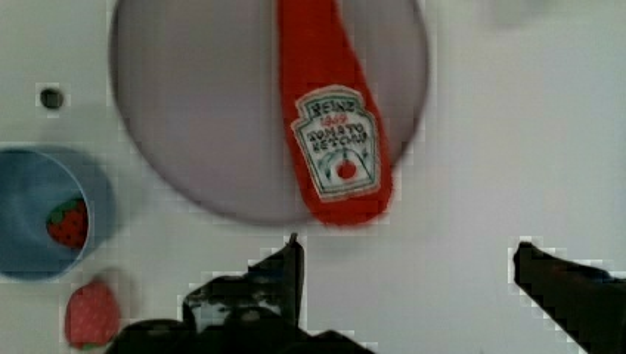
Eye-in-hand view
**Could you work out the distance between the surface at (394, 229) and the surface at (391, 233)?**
That's roughly 0.4 cm.

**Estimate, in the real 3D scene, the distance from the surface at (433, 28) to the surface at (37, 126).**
Close to 32.7 cm.

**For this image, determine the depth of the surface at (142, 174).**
About 36.5 cm from the camera.

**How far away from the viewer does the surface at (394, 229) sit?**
It's about 35.6 cm away.

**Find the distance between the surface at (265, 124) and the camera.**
35.7 cm from the camera.

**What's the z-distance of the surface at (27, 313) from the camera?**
The surface at (27, 313) sits about 37.3 cm away.

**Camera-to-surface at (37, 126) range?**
35.9 cm from the camera.

